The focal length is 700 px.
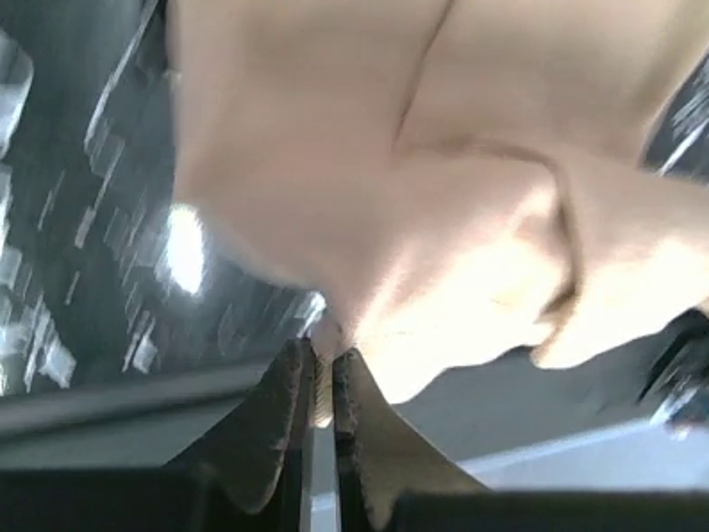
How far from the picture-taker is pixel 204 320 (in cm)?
30.0

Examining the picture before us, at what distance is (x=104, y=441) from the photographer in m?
0.335

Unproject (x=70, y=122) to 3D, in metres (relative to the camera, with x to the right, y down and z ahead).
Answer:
(-0.089, -0.045, 0.215)

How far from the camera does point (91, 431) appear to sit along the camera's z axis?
32.7 cm

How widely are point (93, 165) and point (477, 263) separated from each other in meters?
0.133

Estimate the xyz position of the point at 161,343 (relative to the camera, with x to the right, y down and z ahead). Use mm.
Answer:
(-84, 34, 301)

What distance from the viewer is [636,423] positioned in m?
0.545

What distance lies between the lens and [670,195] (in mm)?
219

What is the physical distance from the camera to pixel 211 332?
307 mm

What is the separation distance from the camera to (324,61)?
0.224m

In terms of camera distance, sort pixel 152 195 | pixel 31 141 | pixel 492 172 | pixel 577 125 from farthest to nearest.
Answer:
pixel 577 125 > pixel 152 195 > pixel 31 141 > pixel 492 172

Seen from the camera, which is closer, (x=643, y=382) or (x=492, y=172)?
(x=492, y=172)

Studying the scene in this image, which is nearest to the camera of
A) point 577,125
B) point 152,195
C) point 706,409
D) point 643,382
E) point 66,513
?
point 66,513

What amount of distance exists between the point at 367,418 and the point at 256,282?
202mm

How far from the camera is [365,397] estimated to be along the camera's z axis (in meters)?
0.107

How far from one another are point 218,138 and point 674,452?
564 mm

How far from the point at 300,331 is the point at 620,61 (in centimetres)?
17.8

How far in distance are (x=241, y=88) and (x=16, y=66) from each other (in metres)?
0.065

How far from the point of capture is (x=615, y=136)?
0.290 meters

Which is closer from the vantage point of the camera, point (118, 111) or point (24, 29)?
point (24, 29)

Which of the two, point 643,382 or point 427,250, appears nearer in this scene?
point 427,250

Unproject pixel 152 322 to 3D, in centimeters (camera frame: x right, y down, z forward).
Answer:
(-8.5, 2.4, 29.0)

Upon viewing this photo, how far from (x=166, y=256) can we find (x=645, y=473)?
537mm
